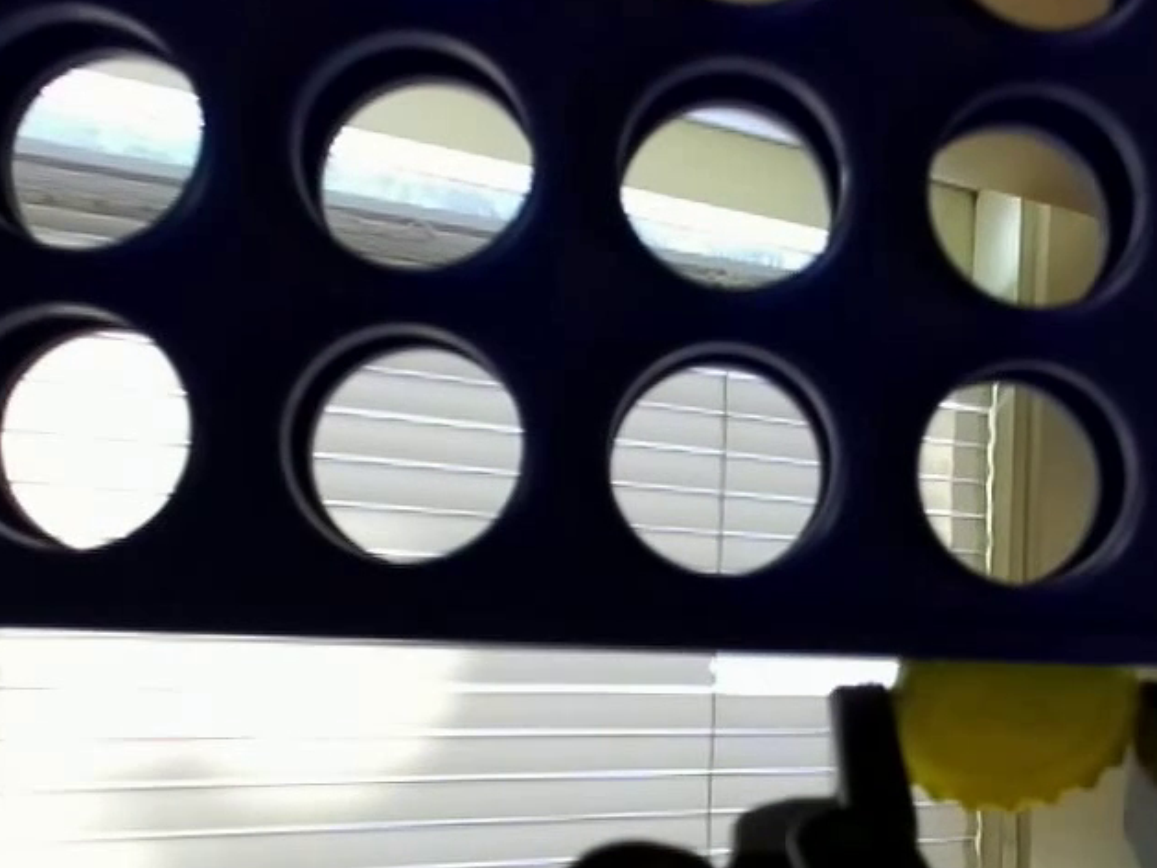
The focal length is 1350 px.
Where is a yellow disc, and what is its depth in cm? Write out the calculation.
Pixel: (1014, 738)
Edge pixels: (1013, 811), (1017, 664)
Apparent span = sqrt((1017 - 1013)^2 + (811 - 664)^2) = 147 px
Real span: about 1.8 cm
Distance = focal length * real span / apparent span = 1350 * 1.8 / 147 = 16.5 cm
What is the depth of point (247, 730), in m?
0.595
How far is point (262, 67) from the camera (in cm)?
14.5
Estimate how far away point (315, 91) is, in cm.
14.6
